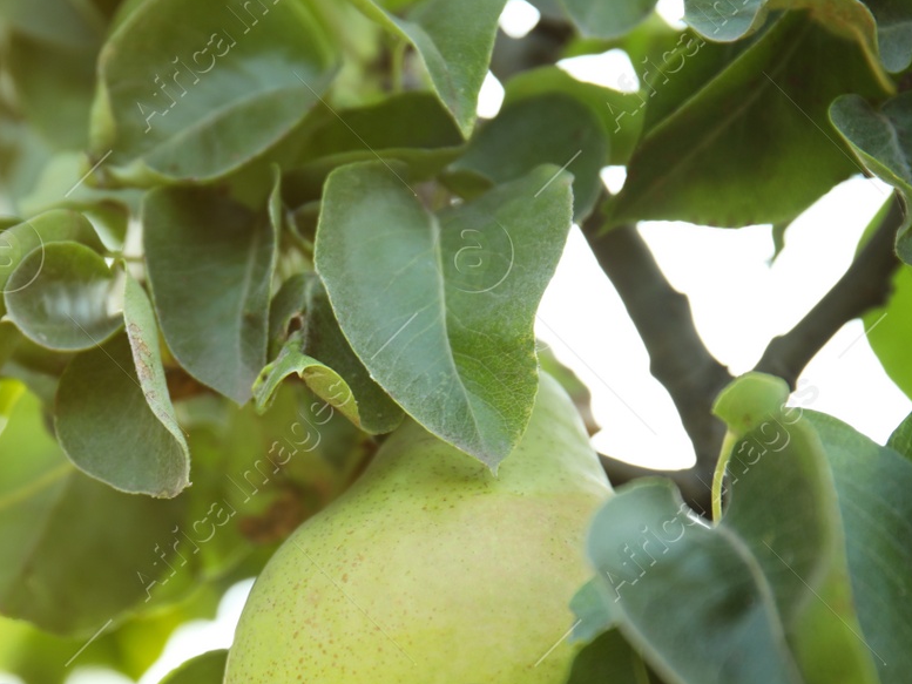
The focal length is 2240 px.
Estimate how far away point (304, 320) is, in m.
0.422
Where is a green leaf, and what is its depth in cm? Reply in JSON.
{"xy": [802, 561], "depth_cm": 34.2}
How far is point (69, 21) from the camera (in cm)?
61.1
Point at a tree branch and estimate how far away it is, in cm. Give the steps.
Pixel: (664, 334)
Edge pixels: (595, 218), (721, 451)
Apparent size = √((721 − 595)² + (451 − 218)²) = 265 px
Physical size ≈ 5.9 cm
Depth = focal length × physical size ÷ apparent size = 2240 × 5.9 ÷ 265 = 49.9 cm
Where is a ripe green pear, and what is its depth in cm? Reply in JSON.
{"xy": [417, 666], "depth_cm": 39.2}
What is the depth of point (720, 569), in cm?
35.0
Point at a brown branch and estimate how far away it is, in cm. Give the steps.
Pixel: (839, 303)
Edge pixels: (775, 373), (903, 210)
Apparent size = √((903 − 775)² + (373 − 210)²) = 207 px
Physical size ≈ 4.5 cm
Depth = focal length × physical size ÷ apparent size = 2240 × 4.5 ÷ 207 = 48.7 cm
